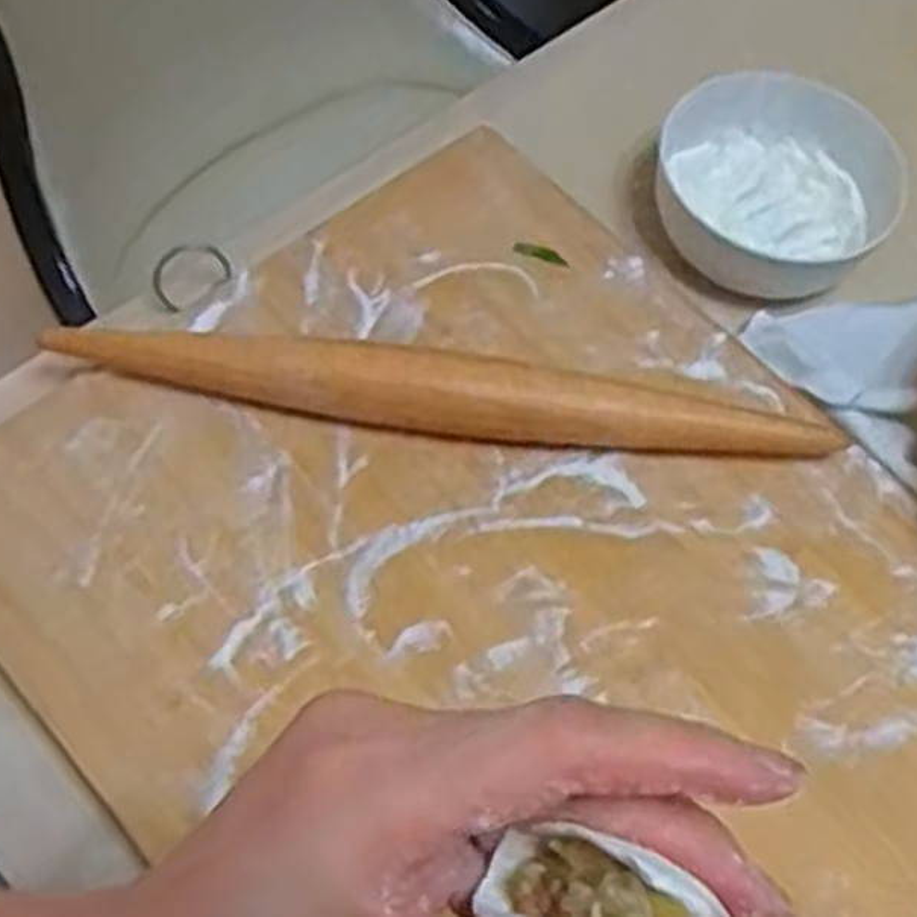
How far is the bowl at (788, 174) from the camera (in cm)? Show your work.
Opposite edges: (654, 185), (907, 185)
Physical span ≈ 11.7 cm
Apparent span = 907 - 654 = 253 px
Focal length ≈ 1220 px
Distance from the camera = focal length × physical span / apparent span = 1220 × 11.7 / 253 = 56.4 cm
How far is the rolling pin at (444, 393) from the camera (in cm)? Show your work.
Opposite edges: (40, 341), (849, 444)
Physical span ≈ 32.6 cm
Apparent span = √((849 - 40)² + (444 - 341)²) = 816 px
Distance from the camera = focal length × physical span / apparent span = 1220 × 32.6 / 816 = 48.7 cm
